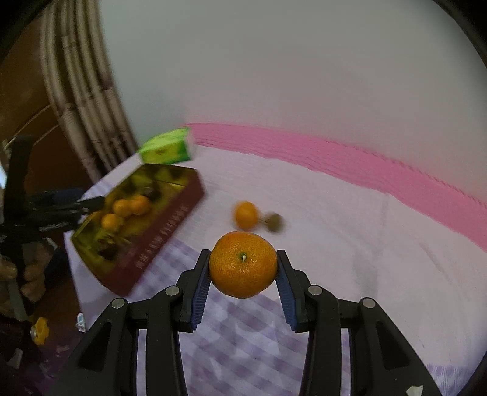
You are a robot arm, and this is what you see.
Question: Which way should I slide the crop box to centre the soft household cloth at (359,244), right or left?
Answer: right

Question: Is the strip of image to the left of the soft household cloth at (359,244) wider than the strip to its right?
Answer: yes

